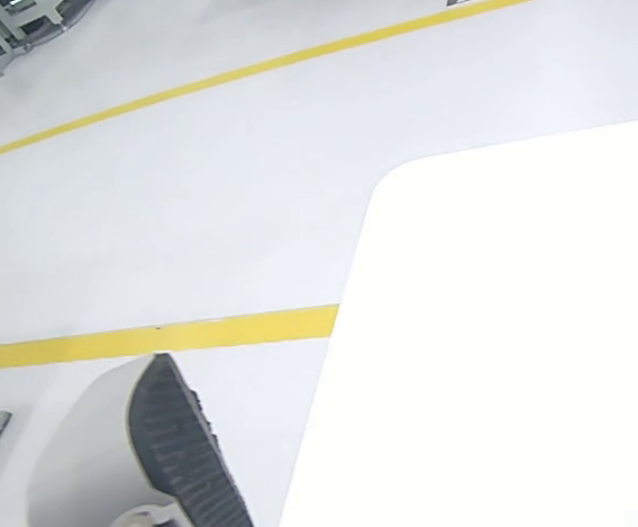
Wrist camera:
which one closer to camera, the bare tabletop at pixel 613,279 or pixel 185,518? pixel 185,518
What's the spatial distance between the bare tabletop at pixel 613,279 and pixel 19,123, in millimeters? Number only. 3572
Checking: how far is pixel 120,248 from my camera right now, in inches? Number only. 81
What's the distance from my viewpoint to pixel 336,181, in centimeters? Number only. 177
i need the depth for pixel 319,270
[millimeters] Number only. 1540
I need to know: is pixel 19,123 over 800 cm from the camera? Nope
